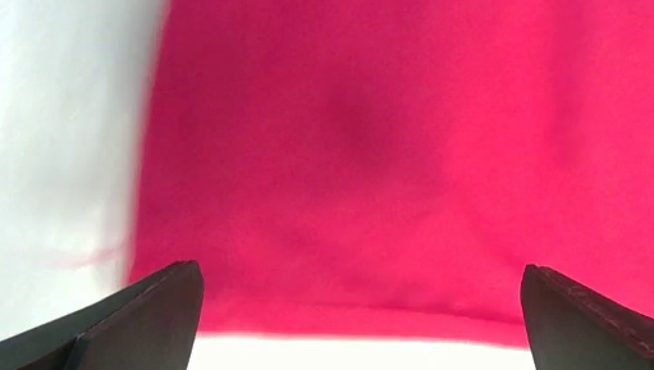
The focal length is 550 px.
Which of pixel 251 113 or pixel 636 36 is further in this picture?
pixel 636 36

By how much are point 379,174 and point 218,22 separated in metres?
0.072

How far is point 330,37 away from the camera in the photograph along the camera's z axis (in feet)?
0.551

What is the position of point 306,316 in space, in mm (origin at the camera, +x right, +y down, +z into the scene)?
(-7, 50, 210)

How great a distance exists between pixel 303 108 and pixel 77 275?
0.090m

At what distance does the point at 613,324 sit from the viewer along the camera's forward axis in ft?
0.307

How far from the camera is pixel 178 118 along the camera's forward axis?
0.167 m

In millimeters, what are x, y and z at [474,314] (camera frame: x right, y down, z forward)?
(64, 56, 232)

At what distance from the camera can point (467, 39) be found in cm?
17.8

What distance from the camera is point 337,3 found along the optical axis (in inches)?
6.45

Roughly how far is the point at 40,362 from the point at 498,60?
15.8cm

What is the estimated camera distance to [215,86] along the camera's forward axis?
6.54 inches

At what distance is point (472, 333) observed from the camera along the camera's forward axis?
237 millimetres

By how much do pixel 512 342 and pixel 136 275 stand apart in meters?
0.165

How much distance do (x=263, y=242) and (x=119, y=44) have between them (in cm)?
7.6

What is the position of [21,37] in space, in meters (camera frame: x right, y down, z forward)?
(-0.078, -0.038, 0.149)

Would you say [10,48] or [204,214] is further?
[204,214]

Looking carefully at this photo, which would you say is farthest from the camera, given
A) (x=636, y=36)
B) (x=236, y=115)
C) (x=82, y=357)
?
(x=636, y=36)

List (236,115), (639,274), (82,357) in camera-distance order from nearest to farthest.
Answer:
(82,357), (236,115), (639,274)

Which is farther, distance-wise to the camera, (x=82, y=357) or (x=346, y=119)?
(x=346, y=119)

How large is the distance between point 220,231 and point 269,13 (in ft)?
0.234

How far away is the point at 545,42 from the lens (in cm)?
18.6

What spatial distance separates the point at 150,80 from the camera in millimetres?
161
